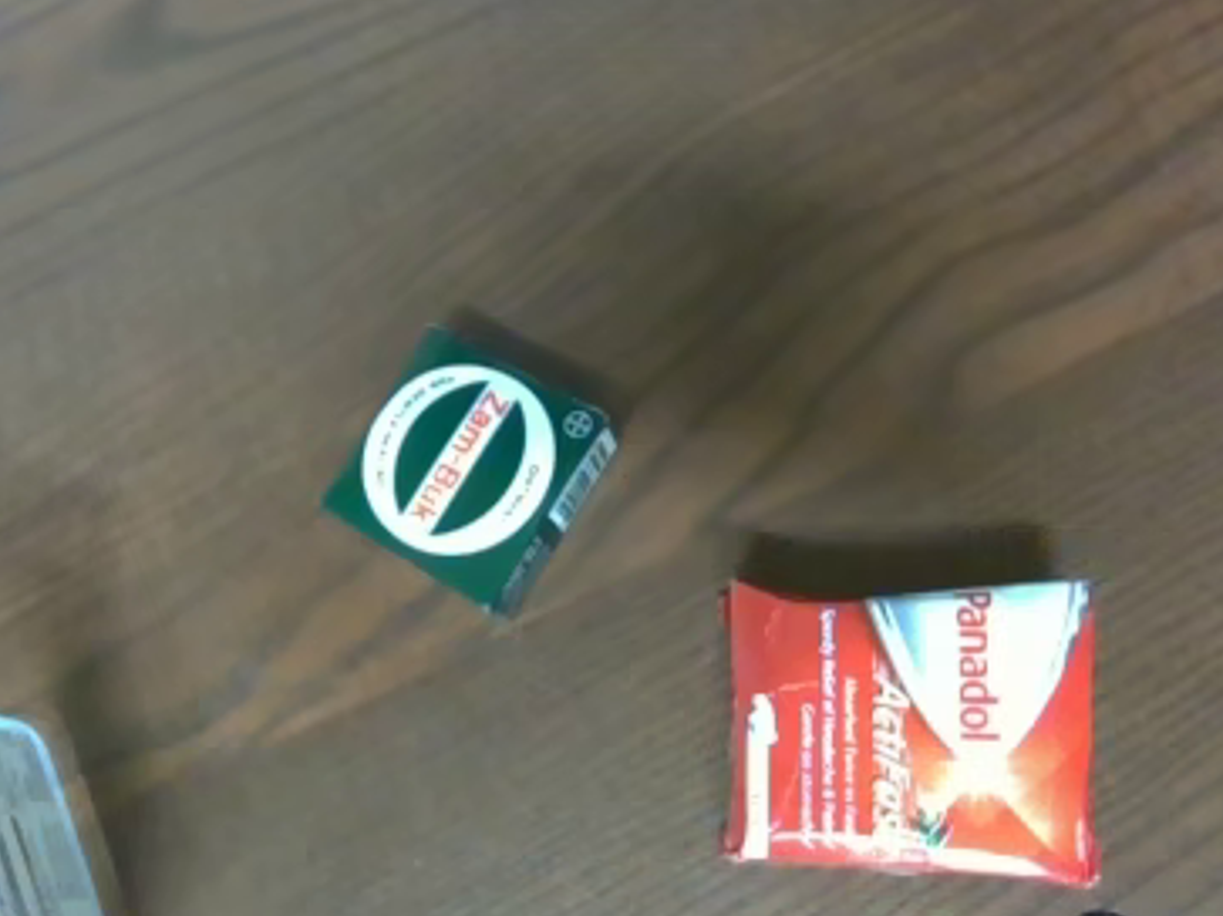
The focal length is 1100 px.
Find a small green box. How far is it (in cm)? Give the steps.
Pixel: (466, 483)
Edges: (382, 411), (569, 526)
Size in pixels = √((569 − 382)² + (526 − 411)²) = 220 px
Physical size ≈ 6.3 cm
Depth = focal length × physical size ÷ size in pixels = 1100 × 6.3 ÷ 220 = 31.5 cm
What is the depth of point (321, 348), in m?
0.355
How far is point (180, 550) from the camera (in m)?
0.352
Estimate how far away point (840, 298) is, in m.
0.318
